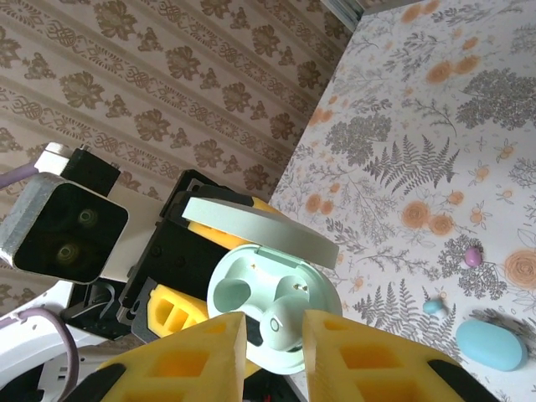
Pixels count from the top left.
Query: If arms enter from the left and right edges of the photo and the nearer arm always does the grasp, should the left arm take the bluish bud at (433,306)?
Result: no
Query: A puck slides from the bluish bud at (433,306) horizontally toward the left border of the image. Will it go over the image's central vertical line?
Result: yes
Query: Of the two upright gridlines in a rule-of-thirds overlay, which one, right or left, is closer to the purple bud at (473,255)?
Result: right
